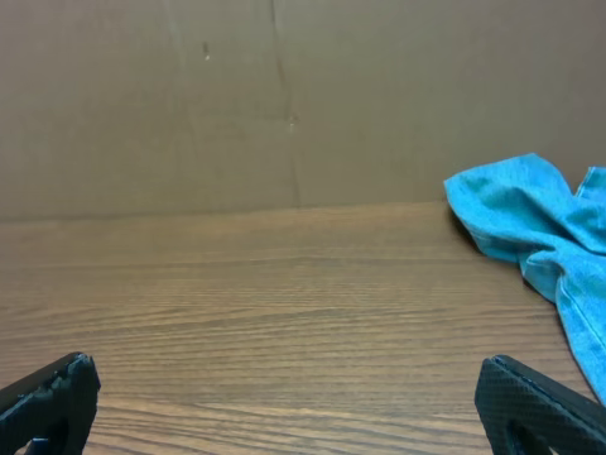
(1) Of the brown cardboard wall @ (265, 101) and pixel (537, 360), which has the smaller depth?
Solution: Pixel (537, 360), I think.
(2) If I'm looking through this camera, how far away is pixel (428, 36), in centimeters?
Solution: I'd say 51.2 cm.
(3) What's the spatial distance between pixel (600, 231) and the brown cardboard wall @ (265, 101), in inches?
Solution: It's about 16.6 in.
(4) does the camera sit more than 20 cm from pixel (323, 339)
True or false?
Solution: true
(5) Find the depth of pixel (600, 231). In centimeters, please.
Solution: The depth is 39.7 cm.
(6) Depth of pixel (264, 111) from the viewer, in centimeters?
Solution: Estimated at 58.2 cm.
